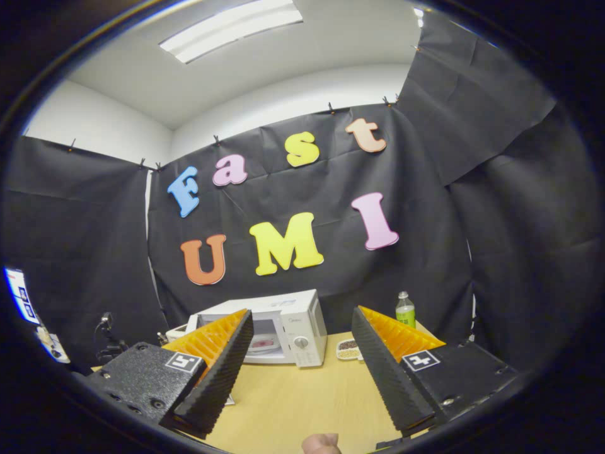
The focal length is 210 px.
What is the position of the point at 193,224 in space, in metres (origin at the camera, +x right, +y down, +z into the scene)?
(-0.627, -0.021, 1.049)

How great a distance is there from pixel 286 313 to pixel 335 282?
41.3 centimetres

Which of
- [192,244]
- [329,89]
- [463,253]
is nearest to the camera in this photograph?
[463,253]

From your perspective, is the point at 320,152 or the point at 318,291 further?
the point at 320,152

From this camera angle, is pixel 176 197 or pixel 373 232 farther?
pixel 176 197

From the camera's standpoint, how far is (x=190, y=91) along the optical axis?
1.367 meters

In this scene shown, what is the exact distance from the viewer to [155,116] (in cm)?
143.9

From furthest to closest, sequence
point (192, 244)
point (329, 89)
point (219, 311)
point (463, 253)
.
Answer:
point (329, 89) → point (192, 244) → point (463, 253) → point (219, 311)

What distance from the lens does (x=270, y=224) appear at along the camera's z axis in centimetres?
100.8

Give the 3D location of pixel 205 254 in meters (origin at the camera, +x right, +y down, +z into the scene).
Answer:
(-0.525, 0.168, 1.001)

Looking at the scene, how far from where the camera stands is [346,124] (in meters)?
1.051

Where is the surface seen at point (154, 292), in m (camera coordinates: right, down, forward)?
(-0.879, 0.438, 0.911)

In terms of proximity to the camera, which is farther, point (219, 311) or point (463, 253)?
point (463, 253)

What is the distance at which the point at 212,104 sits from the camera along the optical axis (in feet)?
5.364

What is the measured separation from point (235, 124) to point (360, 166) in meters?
1.153

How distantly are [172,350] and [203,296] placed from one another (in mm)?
1064

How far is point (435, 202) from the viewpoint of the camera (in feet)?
2.738

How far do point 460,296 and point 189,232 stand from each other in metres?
1.509

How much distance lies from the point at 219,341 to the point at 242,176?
1114mm

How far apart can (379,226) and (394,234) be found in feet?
0.265

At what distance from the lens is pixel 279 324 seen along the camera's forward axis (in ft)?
1.703

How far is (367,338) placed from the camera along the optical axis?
10.6 centimetres

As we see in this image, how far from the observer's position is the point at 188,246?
1.016 m
